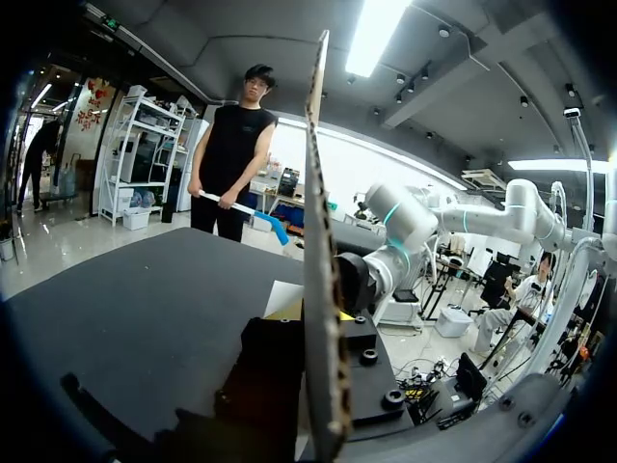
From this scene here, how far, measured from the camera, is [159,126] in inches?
86.90

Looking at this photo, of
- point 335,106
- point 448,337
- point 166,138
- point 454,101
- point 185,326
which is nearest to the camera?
point 185,326

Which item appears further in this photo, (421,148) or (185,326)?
(421,148)

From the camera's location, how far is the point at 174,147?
2770 mm

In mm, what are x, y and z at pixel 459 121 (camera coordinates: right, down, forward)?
(2977, -2107, 2846)

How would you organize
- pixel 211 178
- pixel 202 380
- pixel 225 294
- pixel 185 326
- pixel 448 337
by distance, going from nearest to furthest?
1. pixel 202 380
2. pixel 185 326
3. pixel 225 294
4. pixel 211 178
5. pixel 448 337

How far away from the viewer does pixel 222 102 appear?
400.0cm

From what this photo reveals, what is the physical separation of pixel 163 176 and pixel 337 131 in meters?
3.822

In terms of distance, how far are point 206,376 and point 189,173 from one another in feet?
13.422

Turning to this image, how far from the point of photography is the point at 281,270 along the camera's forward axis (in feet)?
1.973

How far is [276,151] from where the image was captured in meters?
4.724

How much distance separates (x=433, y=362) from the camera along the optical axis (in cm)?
121.0

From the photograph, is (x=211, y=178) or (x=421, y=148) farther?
(x=421, y=148)

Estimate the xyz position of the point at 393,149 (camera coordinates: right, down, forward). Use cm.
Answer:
(202.6, -185.8, 441.1)

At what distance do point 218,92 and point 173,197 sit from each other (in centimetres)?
272.2

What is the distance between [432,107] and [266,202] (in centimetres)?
407.3

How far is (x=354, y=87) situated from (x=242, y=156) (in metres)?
3.540

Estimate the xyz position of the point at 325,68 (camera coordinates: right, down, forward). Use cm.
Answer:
(27.3, -286.5, 288.8)

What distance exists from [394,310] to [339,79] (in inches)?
153.94

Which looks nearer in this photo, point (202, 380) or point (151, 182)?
point (202, 380)

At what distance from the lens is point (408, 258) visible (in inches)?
16.47

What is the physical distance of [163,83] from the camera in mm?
2574

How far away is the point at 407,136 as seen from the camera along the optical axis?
427.7 centimetres
